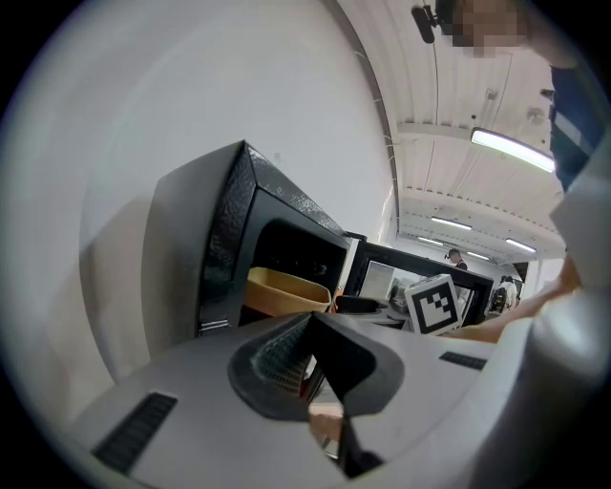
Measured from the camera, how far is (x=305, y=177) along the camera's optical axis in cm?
68.1

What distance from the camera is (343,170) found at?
3.154 feet

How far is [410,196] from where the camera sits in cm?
309.2

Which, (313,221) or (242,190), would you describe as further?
(313,221)

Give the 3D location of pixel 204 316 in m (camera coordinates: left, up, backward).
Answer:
(0.066, -0.047, -0.074)

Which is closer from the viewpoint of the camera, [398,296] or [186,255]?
[186,255]

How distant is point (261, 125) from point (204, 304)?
1.912 feet

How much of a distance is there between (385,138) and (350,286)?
229.5 centimetres

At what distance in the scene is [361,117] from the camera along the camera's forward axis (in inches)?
39.07

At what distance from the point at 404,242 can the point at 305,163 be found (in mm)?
5511

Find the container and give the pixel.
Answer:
(286, 290)

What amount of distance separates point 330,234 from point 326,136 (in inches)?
30.67

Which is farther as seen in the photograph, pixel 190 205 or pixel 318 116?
pixel 318 116

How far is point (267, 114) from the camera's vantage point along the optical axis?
16.41 inches

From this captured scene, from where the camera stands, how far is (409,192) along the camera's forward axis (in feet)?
10.001

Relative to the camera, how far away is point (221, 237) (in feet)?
0.244

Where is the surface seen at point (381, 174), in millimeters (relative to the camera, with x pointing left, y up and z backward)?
(-1027, 978, -1819)

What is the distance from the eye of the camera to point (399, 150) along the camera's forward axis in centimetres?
175.7
